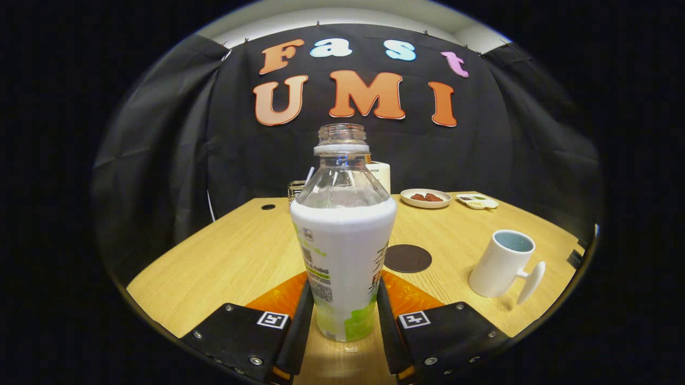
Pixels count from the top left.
1. Tell me the distance from the camera to the spot at column 441, row 132.
around 73.4 cm
2. Depth reading at the spot at column 437, row 280?
around 20.9 cm
3. The spot at column 475, row 279 from the spot at column 360, row 157, distance?
around 25.6 cm
4. Range to the spot at column 432, row 145?
around 74.7 cm
5. Tell me how far into the scene the spot at column 418, row 128 sits, measured from the camera.
around 72.6 cm
6. Estimate the distance from the camera to the spot at column 360, row 157.
around 9.5 cm
7. camera to the spot at column 289, row 259 distance pls
around 28.2 cm
8. Need depth of the spot at column 475, row 279 from the camera.
around 16.8 cm
